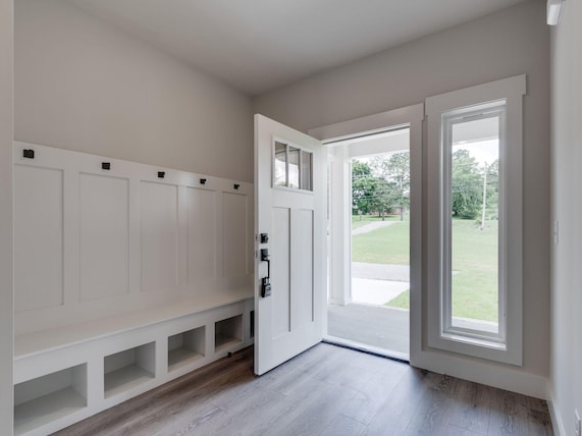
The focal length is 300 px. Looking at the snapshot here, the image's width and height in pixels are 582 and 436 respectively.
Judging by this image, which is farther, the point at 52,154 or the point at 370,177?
the point at 370,177

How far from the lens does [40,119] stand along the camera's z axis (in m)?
1.98

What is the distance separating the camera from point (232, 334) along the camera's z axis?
2.93 m

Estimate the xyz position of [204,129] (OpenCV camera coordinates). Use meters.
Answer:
(-0.87, -0.89, 3.04)

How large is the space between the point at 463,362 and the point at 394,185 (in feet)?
12.1

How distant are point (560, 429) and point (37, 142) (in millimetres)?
3483

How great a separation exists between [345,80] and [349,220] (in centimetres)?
224

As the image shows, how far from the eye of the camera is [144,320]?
211 cm

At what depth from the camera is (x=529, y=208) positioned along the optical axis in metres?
2.04

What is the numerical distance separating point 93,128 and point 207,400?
209 cm

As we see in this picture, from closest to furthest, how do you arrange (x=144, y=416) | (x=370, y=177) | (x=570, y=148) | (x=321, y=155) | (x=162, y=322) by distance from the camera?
1. (x=570, y=148)
2. (x=144, y=416)
3. (x=162, y=322)
4. (x=321, y=155)
5. (x=370, y=177)

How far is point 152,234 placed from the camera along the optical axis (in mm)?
2483

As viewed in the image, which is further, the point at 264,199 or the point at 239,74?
the point at 239,74

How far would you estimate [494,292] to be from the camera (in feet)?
7.41

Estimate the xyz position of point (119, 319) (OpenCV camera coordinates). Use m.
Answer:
(-1.20, 0.71, 2.13)

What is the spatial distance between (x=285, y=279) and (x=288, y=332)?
464mm

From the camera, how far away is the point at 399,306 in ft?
14.8

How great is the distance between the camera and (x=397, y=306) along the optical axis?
4.50 metres

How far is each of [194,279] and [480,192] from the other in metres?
2.54

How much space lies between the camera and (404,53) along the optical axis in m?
2.54

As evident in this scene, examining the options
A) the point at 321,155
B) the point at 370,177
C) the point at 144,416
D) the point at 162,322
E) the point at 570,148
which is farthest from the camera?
the point at 370,177

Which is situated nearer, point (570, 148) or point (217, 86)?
point (570, 148)

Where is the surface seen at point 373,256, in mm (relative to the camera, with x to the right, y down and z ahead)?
(1735, 803, 6279)
